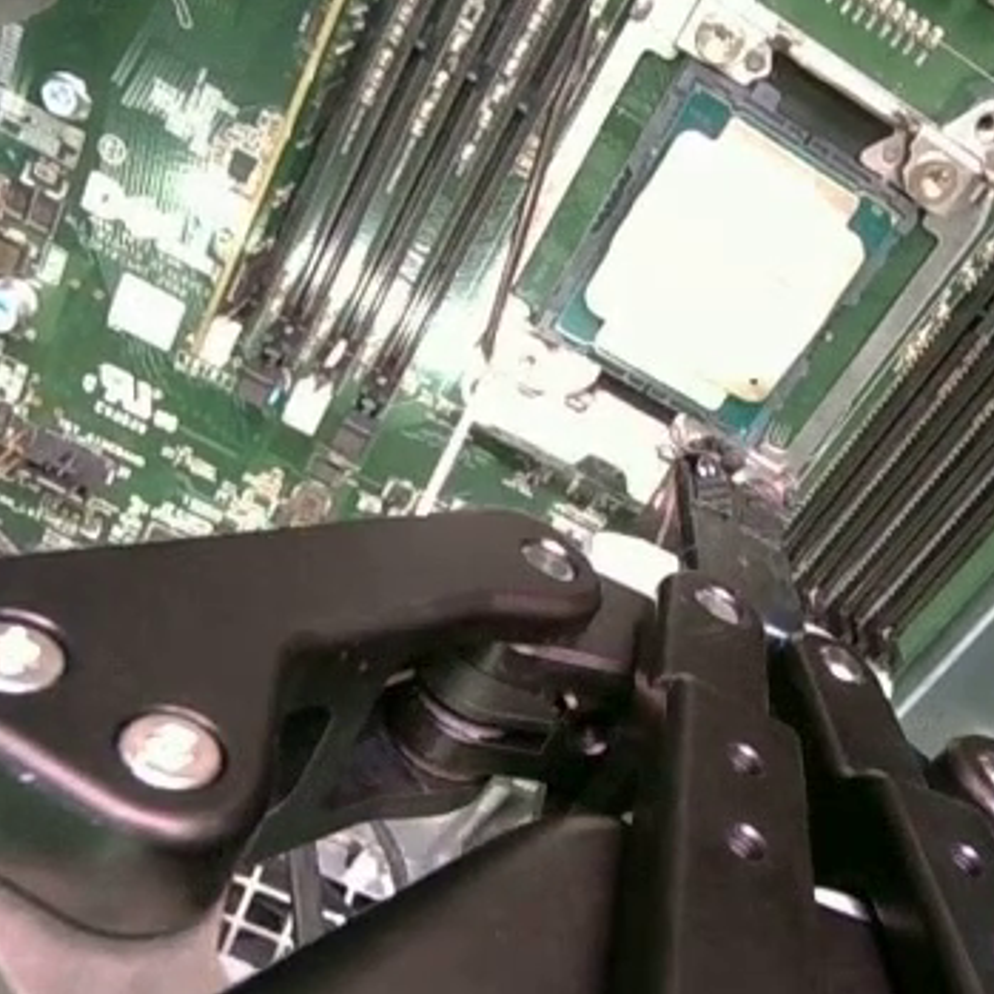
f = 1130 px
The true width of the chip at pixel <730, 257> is 0.04 meters.
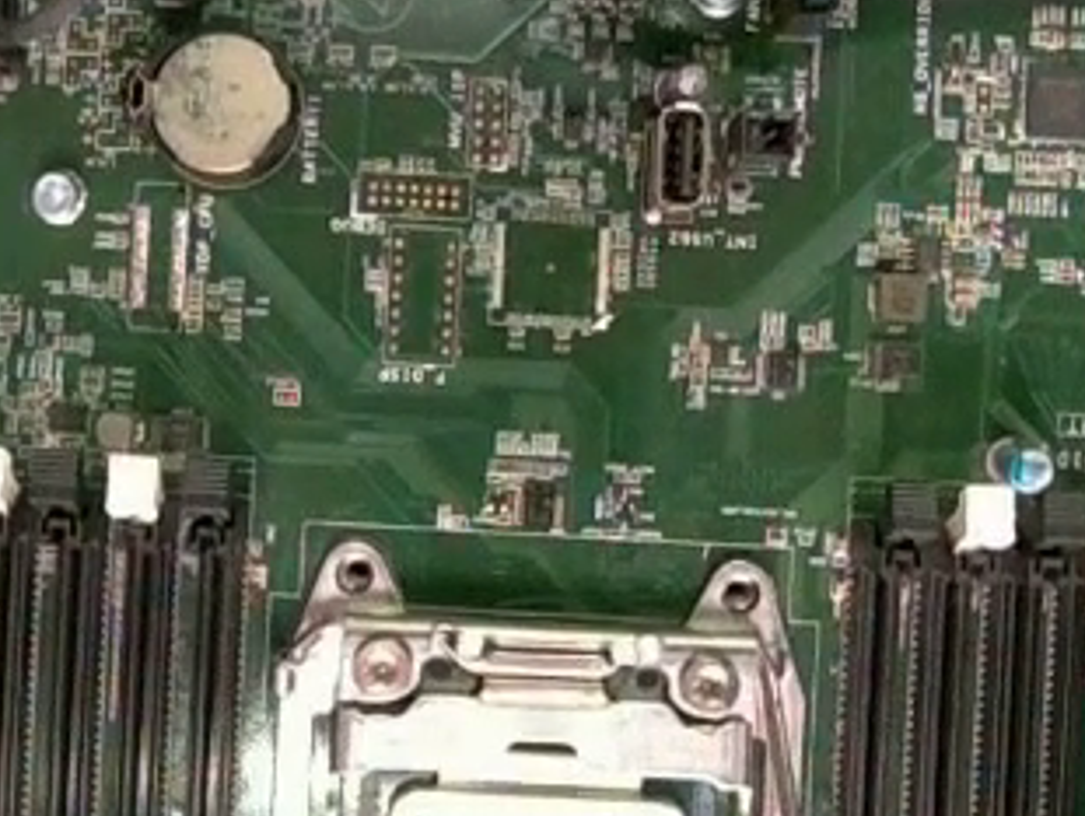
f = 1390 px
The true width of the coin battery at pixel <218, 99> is 0.02 meters.
